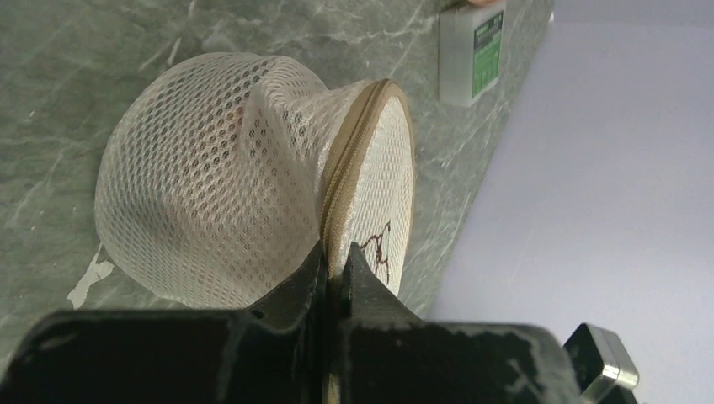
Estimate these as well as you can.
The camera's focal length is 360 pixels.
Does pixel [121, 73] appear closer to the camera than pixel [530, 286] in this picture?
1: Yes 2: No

1

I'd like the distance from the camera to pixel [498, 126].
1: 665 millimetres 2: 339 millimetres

1

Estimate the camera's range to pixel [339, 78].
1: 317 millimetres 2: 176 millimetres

1

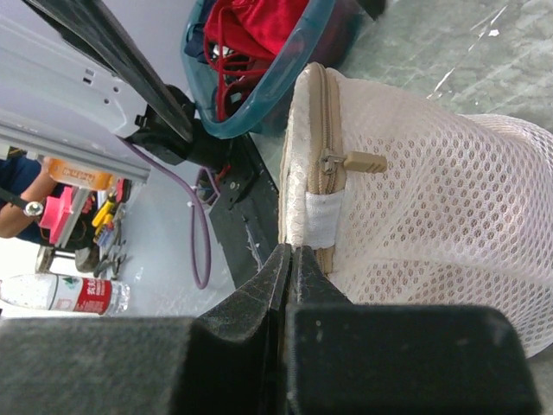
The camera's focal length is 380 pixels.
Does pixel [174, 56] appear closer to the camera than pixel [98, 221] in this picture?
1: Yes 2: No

1

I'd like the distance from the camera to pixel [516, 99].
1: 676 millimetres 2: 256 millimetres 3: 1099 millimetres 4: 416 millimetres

2

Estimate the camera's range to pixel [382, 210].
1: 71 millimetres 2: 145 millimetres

2

